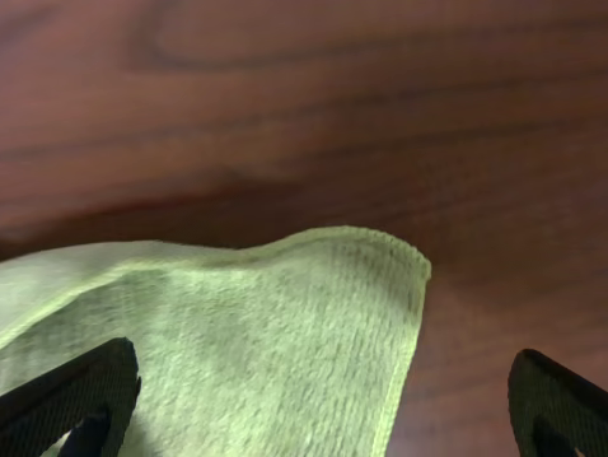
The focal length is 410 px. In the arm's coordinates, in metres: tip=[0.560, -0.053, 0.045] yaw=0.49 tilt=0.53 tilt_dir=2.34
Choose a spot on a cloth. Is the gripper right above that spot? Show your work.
Cloth: at (270, 329)
Where the gripper would land: (344, 339)
Gap right in the picture: about -0.027 m
Gap up in the picture: about 0.003 m
Picture right, in the arm's axes = (cos(yaw), sin(yaw)) = (cos(0.49), sin(0.49)) = (0.882, 0.471)
Picture up, in the arm's axes = (-sin(yaw), cos(yaw)) = (-0.471, 0.882)
Move = gap right * picture right + gap up * picture up = -0.027 * (0.882, 0.471) + 0.003 * (-0.471, 0.882) = (-0.025, -0.010) m
Goal = tip + move = (0.560, -0.053) + (-0.025, -0.010) = (0.535, -0.063) m
Length of the move = sqrt((-0.025)^2 + (-0.010)^2) = 0.027 m
Lined up (within 0.02 m)? 0.027 >= 0.02, so no
